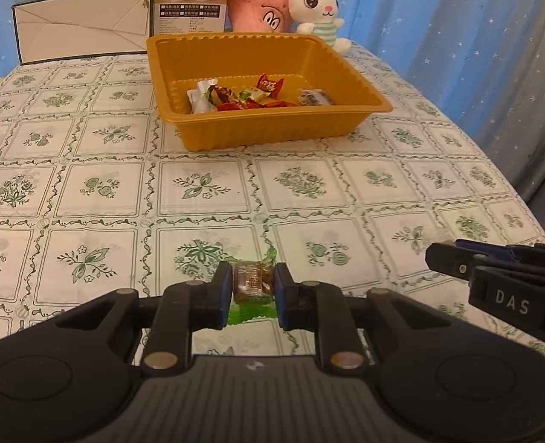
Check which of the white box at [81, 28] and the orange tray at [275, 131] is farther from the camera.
white box
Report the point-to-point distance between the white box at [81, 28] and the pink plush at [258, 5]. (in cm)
33.3
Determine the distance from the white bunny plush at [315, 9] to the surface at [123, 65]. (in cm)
36.2
